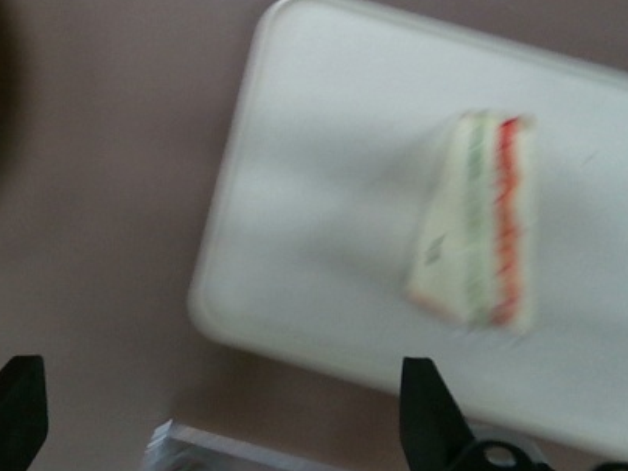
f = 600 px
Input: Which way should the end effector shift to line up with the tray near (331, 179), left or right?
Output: right
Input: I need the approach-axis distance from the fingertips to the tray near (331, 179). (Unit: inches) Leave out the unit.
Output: 11
